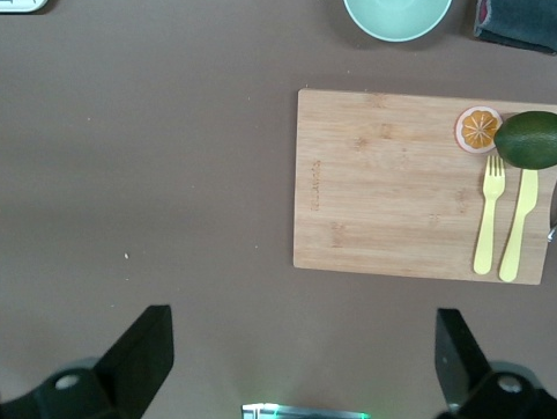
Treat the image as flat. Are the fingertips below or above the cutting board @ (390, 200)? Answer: below
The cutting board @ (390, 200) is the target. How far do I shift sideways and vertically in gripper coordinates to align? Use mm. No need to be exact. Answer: right: 81mm, down: 45mm
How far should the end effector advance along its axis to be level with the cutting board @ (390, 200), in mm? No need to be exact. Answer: 405mm
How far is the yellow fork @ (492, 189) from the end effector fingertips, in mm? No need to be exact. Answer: 438mm
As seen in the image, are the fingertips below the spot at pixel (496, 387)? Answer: no
